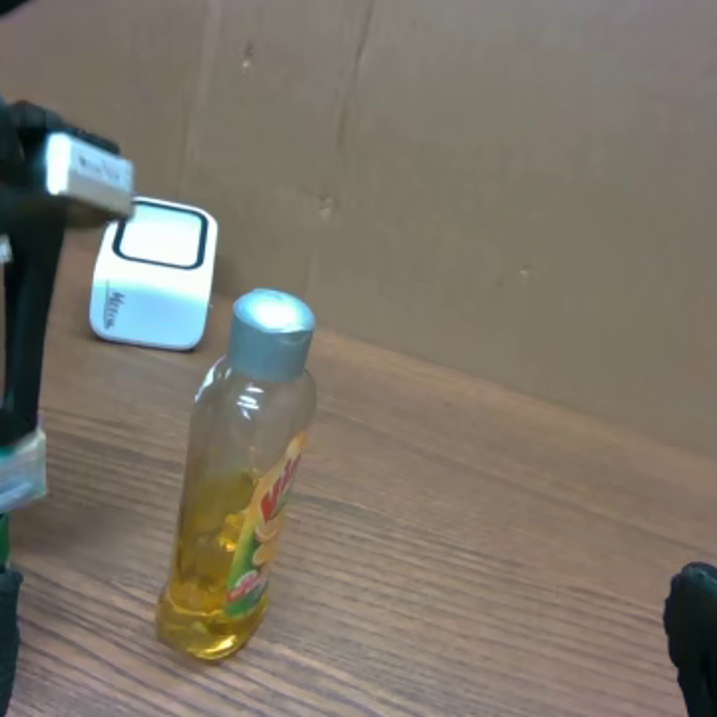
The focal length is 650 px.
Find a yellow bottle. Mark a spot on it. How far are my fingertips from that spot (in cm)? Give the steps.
Where the fingertips would meet: pixel (357, 592), depth ≈ 9.5 cm
Yellow bottle: pixel (255, 397), depth ≈ 24.0 cm
Ahead = object depth - fingertip depth = 24.0 - 9.5 = 14.5 cm
Right of the fingertips ≈ -3.8 cm
Down from the fingertips ≈ -1.9 cm
Straight-line distance = sqrt(ahead^2 + right^2 + down^2) = sqrt(14.5^2 + (-3.8)^2 + (-1.9)^2) = 15.1 cm
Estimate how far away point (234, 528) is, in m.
0.257
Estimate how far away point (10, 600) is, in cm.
9.4
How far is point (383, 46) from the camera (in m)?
0.547
